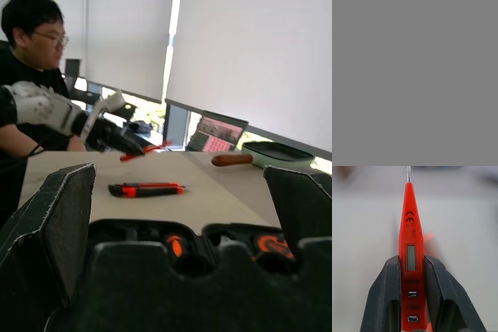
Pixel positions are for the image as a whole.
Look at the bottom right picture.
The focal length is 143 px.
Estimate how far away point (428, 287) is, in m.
0.079
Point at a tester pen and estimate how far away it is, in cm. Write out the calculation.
Position in the image: (410, 259)
Endpoints: (399, 249), (423, 248)
Apparent size = sqrt((423 - 399)**2 + (249 - 248)**2) = 24 px
Real size ~ 1.5 cm
Depth = focal length * real size / apparent size = 143 * 1.5 / 24 = 8.9 cm
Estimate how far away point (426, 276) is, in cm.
8.4
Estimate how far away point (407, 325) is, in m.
0.086
